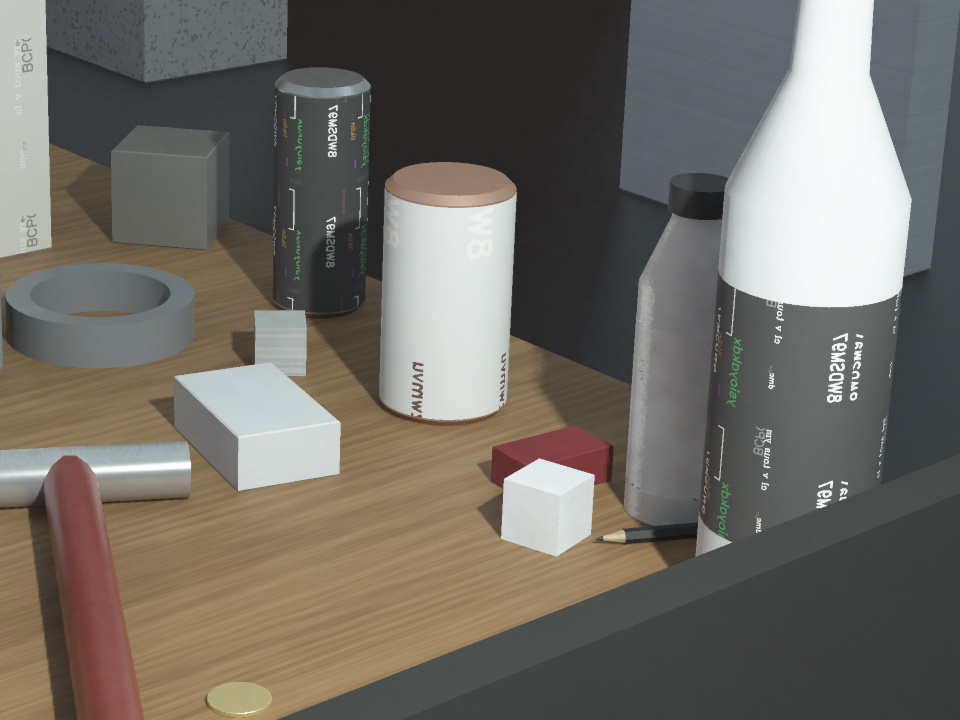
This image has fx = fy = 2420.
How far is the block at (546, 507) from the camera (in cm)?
115.6
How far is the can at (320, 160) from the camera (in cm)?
135.1
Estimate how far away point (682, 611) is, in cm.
70.0
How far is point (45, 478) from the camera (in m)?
1.102
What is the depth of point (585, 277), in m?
3.411
